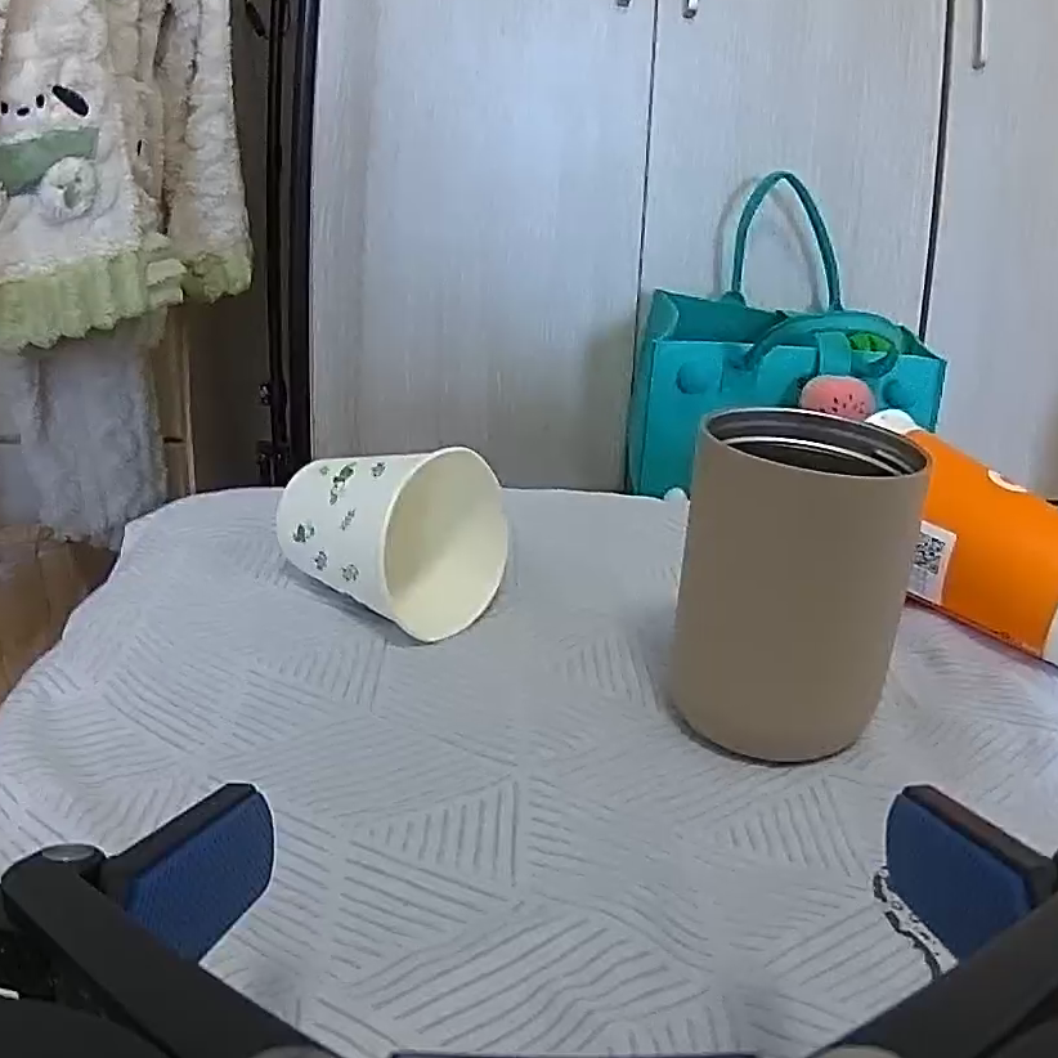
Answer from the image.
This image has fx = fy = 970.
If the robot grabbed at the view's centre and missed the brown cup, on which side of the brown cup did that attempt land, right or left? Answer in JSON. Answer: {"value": "left"}
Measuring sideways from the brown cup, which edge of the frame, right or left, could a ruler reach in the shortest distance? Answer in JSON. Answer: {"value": "right"}
